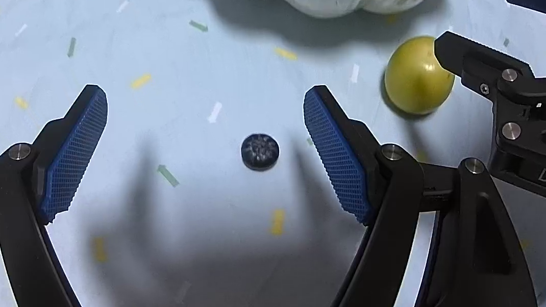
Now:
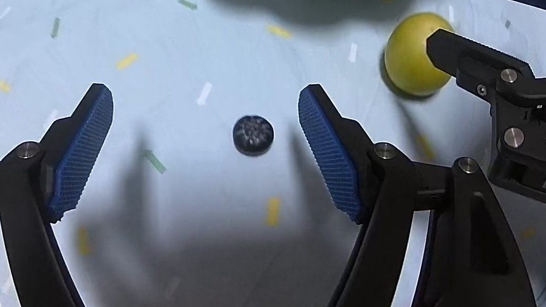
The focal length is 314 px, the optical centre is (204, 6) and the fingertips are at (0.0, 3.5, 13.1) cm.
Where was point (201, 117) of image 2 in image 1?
[211, 133]
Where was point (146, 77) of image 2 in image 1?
[159, 95]
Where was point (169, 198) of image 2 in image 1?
[180, 211]
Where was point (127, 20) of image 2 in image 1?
[141, 41]
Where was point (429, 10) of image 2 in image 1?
[429, 33]
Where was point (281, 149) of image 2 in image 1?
[286, 165]
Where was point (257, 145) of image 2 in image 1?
[264, 161]
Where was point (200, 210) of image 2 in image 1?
[208, 222]
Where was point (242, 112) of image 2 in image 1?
[249, 131]
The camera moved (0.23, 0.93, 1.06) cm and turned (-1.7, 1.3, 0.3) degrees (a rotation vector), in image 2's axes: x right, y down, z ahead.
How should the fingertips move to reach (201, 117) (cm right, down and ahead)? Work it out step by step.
Match in image 1: (211, 133)
Lens distortion: small
Without the rotation = (211, 133) rotated by (1.7, -1.3, -0.3) degrees = (204, 122)
Disparity in y = 122 − 117 = 5 px, too small to triangulate
Depth ≈ 16.7 cm
Right of the camera ≈ -0.2 cm
Down from the camera ≈ 6.1 cm
From the fingertips = (right, down, depth) − fingertips = (-0.2, 6.1, 16.7) − (0.0, 3.5, 13.1) = (-0.2, 2.6, 3.6) cm
Between the fingers? no
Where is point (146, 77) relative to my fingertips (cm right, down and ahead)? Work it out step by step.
Match in image 1: (159, 95)
Lens distortion: too large to triangulate
Depth ≈ 18.5 cm
Right of the camera = (x − centre x) × depth / focal length = (146 − 204) × 18.5 / 314 = -3.4 cm
Down from the camera = (y − centre y) × depth / focal length = (77 − 6) × 18.5 / 314 = 4.2 cm
From the fingertips = (right, down, depth) − fingertips = (-3.4, 4.2, 18.5) − (0.0, 3.5, 13.1) = (-3.4, 0.7, 5.4) cm
Between the fingers? no
